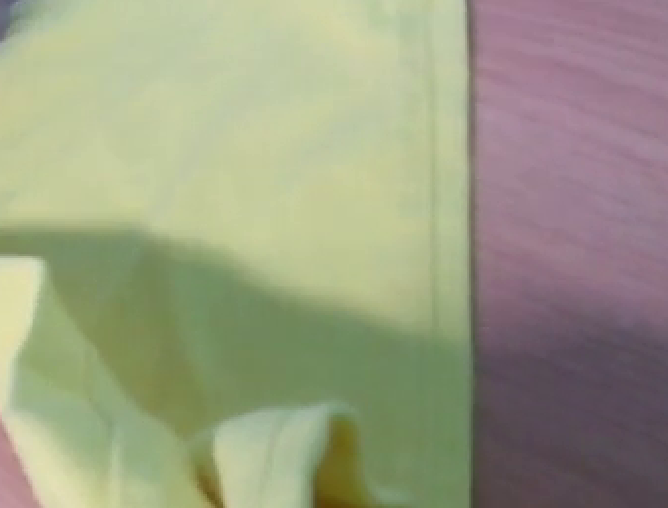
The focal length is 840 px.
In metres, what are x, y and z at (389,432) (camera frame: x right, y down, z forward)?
(0.015, 0.049, 0.226)

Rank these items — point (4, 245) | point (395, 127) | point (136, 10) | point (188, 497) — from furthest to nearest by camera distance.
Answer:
point (136, 10)
point (4, 245)
point (395, 127)
point (188, 497)

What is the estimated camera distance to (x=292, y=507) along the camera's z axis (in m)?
0.160

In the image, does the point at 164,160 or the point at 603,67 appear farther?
the point at 164,160

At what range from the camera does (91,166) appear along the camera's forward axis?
0.307 meters

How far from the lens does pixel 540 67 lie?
0.266m

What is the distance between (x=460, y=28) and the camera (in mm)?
283

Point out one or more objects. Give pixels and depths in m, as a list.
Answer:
- trousers [259, 254]: 0.265 m

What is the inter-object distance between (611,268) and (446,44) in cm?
10.2

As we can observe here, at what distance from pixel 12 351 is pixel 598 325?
7.31 inches

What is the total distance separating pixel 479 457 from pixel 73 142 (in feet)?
0.659

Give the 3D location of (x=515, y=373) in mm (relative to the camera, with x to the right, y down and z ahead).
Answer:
(50, 32, 224)

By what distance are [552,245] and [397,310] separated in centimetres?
4.9

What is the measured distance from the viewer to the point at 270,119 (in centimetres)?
28.9

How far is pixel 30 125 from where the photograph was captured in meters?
0.330

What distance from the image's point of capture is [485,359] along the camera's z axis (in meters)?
0.228

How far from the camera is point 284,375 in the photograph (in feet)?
0.798
